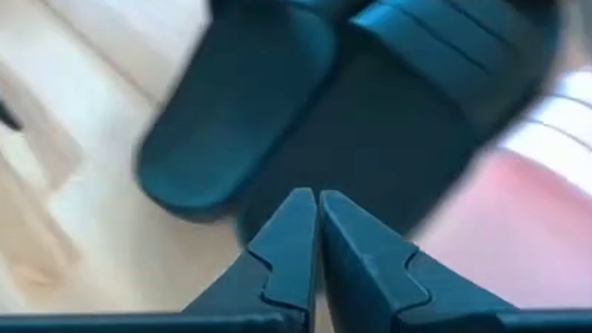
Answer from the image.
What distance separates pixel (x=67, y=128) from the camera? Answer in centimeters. roughly 33.0 cm
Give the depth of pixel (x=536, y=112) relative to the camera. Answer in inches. roughly 9.0 in
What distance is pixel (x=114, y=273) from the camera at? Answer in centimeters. roughly 29.4 cm
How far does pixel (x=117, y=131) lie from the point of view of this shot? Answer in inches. roughly 12.7 in
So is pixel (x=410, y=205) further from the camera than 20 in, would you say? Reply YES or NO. NO
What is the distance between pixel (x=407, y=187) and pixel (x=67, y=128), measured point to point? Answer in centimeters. roughly 23.5 cm
